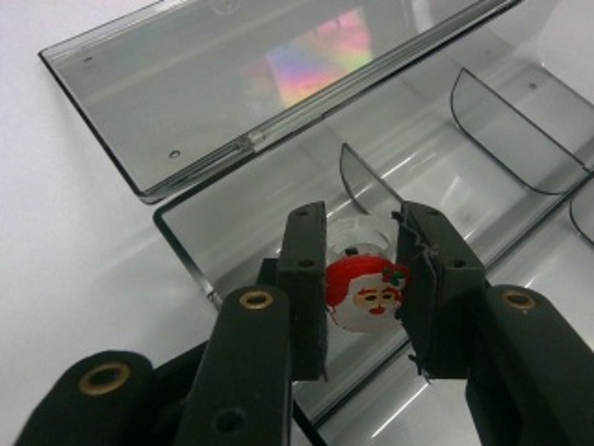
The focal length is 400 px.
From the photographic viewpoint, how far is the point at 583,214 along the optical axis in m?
0.145

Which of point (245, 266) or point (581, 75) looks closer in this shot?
point (245, 266)

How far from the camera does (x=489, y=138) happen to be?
162 mm

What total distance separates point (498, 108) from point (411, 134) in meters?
0.043

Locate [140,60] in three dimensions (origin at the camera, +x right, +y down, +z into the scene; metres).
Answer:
(-0.068, -0.071, 0.180)

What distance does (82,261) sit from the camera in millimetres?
142

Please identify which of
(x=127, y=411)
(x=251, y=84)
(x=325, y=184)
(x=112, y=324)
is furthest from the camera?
(x=251, y=84)

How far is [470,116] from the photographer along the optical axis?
166 millimetres

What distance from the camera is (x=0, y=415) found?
0.122 metres

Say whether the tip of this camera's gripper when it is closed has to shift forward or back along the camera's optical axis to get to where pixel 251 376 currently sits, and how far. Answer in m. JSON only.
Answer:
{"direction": "back", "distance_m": 0.059}

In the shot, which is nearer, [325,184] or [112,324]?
[112,324]

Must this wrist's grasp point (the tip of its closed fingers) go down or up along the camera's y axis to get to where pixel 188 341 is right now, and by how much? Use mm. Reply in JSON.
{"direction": "down", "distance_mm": 30}

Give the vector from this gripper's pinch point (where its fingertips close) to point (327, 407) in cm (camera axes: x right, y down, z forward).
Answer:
(-0.8, 4.7, 0.6)

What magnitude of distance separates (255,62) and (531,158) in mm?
124

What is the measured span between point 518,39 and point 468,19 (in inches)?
2.70

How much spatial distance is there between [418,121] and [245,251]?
0.089m

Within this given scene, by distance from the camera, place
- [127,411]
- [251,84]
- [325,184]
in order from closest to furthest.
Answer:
1. [127,411]
2. [325,184]
3. [251,84]

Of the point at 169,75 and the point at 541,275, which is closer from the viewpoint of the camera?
the point at 541,275

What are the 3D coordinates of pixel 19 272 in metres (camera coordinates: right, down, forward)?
(-0.092, 0.016, 0.140)

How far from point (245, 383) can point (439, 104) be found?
152 millimetres

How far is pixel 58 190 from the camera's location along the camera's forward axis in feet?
0.506

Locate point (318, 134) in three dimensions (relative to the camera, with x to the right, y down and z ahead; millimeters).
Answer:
(9, -36, 163)

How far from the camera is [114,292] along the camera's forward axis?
0.137 m

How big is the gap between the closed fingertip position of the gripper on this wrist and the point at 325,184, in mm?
47

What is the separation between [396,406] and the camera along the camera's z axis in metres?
0.119

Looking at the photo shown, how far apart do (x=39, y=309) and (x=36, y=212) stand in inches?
1.44

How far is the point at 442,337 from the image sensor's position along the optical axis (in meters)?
0.067
